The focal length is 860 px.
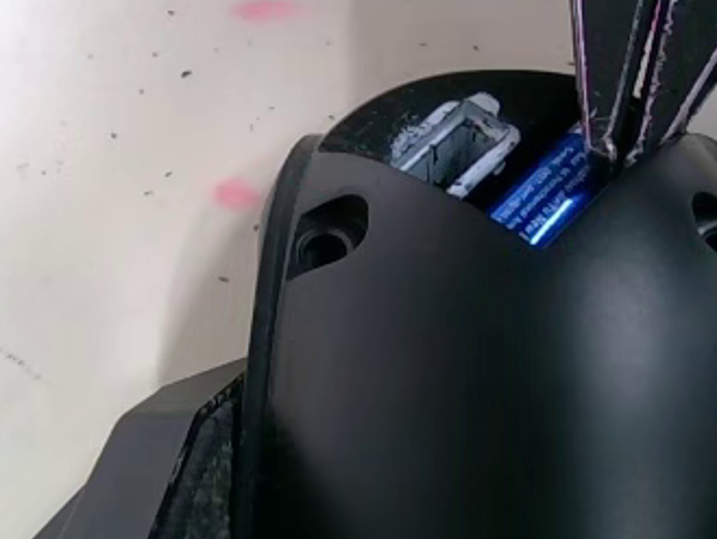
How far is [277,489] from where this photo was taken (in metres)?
0.078

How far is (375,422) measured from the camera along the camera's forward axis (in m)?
0.078

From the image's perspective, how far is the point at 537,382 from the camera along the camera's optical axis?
3.09 inches

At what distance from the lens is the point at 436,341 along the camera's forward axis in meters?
0.082

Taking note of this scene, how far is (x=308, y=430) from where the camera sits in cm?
7.9

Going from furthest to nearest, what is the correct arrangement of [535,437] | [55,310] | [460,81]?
1. [55,310]
2. [460,81]
3. [535,437]

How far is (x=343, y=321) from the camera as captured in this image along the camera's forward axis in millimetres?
85

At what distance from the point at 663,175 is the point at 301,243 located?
0.128 feet

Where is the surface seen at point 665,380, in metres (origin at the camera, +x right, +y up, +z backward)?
(0.029, -0.011, -0.078)

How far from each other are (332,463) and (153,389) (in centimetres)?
4.5

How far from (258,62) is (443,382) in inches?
3.11

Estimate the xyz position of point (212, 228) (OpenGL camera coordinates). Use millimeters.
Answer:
(-21, 6, -126)

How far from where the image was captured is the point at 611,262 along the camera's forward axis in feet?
0.274

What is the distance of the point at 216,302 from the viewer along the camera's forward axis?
120 millimetres

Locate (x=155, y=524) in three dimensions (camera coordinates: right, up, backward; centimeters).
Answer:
(-1.5, -1.9, -6.4)

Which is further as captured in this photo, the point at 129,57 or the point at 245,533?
the point at 129,57

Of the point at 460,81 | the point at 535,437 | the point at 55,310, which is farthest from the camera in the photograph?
the point at 55,310

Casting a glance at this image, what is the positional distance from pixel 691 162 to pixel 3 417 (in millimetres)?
91

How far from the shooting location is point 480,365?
8.0 centimetres

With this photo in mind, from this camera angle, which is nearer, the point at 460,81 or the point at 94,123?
the point at 460,81

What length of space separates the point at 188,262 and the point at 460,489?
2.45 inches

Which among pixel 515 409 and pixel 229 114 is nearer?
pixel 515 409
